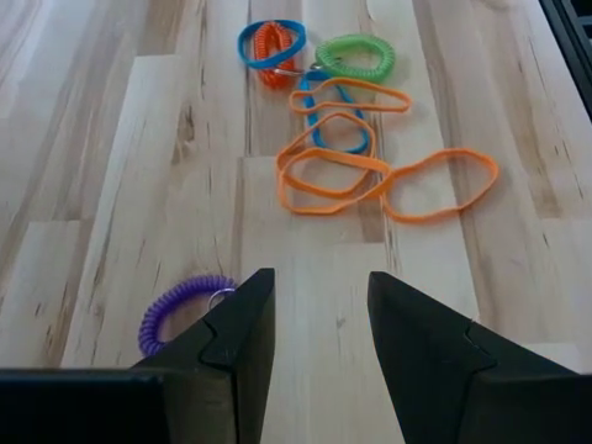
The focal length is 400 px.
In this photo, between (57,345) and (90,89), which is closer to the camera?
(57,345)

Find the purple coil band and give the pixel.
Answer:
(183, 312)

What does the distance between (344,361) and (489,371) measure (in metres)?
0.150

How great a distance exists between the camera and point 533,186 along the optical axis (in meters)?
0.238

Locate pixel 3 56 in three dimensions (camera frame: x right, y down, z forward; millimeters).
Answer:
(-242, -137, 322)

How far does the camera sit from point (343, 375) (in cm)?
19.7

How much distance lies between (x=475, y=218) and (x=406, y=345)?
0.570ft

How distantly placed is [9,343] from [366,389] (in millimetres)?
194

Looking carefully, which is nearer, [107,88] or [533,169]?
[533,169]

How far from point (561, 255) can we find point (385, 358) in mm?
177

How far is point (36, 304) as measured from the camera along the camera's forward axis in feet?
0.731

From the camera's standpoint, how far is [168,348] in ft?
0.213

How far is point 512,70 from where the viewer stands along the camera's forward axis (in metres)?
0.280

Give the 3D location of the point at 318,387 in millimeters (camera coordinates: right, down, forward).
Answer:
(11, 81, 195)

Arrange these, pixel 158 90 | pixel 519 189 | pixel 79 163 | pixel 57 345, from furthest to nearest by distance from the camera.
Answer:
pixel 158 90 > pixel 79 163 > pixel 519 189 > pixel 57 345

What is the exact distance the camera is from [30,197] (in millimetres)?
256

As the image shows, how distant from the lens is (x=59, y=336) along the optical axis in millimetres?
214

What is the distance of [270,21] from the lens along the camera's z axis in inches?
11.95
